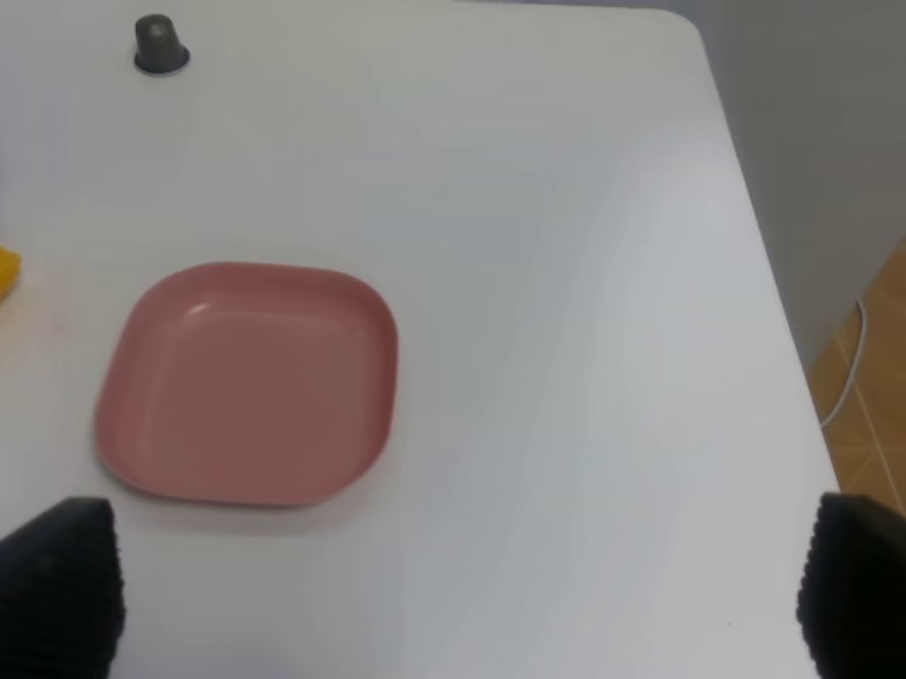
I want to know how far the pink plate at (249,381) is from the camera. In centimeters, please.
Answer:
42.9 cm.
Quick check: width of the pink plate at (249,381) (centimeters)?
Answer:
13.5 cm.
